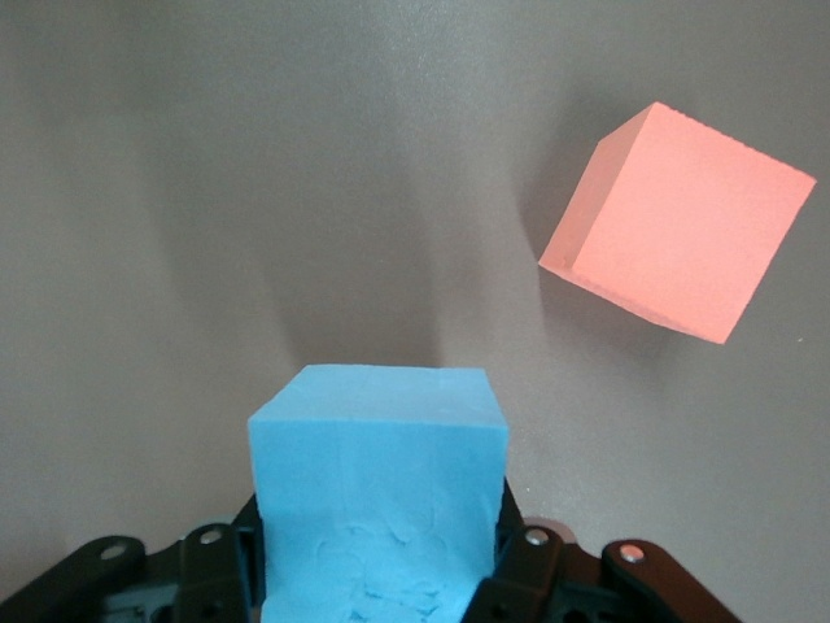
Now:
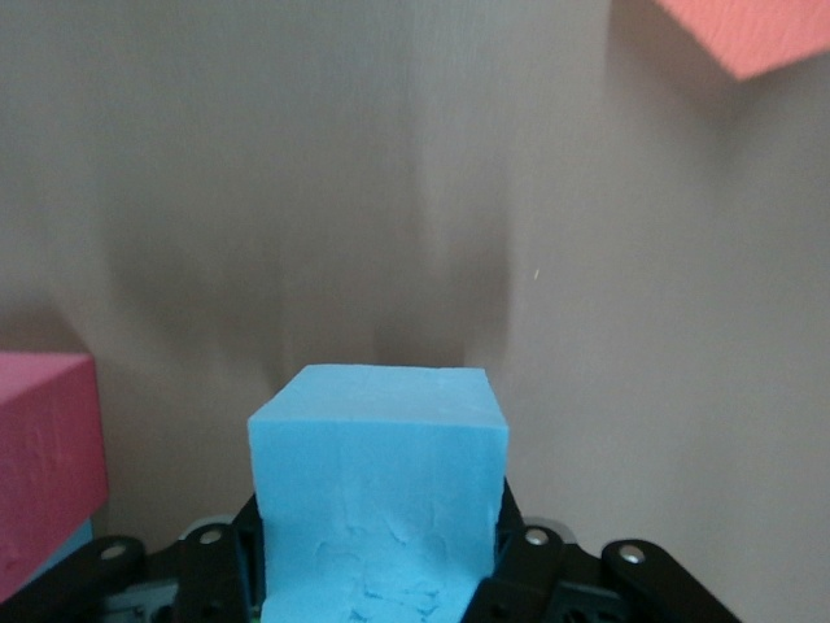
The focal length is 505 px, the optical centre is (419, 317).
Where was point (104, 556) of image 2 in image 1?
on the gripper
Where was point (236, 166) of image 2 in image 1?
hidden
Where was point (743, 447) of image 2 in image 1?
[742, 599]
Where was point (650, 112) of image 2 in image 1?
[590, 358]
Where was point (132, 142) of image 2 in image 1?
[224, 445]
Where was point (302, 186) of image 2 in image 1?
hidden
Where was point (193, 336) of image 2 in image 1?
hidden
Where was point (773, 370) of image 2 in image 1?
[749, 532]
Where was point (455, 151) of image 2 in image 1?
hidden
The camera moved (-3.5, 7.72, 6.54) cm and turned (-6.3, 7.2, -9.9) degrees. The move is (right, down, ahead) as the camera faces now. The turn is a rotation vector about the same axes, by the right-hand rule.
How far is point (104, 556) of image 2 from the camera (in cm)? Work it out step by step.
In image 1: it moves with the camera, so can't triangulate
Depth ≈ 10.4 cm
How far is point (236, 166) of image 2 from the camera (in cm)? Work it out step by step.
In image 1: hidden, so can't triangulate
Depth ≈ 17.5 cm
